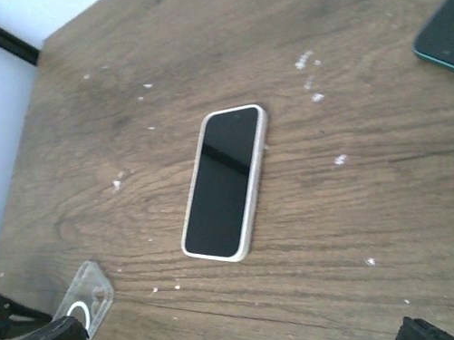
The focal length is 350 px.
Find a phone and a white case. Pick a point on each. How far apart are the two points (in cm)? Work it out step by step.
Phone: pixel (217, 226), depth ≈ 33.1 cm
White case: pixel (262, 116), depth ≈ 33.2 cm
Offset across the image ≈ 11.1 cm
Depth offset = 33.2 - 33.1 = 0.1 cm
Total distance = √(offset across the image² + depth offset²) = √(11.1² + 0.1²) = 11.1 cm
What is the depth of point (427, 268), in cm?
23.3
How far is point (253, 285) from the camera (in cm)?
30.9
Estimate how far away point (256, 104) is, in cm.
35.4
